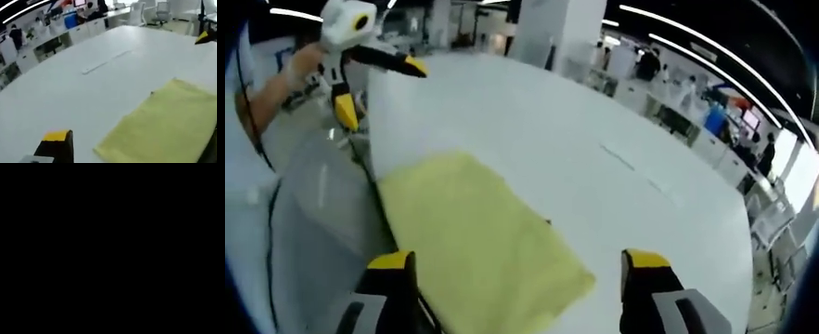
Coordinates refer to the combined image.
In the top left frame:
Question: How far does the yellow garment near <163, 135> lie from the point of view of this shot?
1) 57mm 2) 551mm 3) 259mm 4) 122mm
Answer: 3)

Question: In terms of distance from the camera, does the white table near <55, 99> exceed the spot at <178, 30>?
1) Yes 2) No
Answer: 2)

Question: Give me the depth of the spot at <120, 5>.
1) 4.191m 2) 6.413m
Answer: 1)

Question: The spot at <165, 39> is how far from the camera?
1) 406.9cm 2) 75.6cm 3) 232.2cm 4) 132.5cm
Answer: 2)

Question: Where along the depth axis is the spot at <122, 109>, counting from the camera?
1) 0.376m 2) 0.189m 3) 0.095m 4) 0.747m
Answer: 1)

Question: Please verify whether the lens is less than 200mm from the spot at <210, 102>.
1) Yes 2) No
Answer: 2)

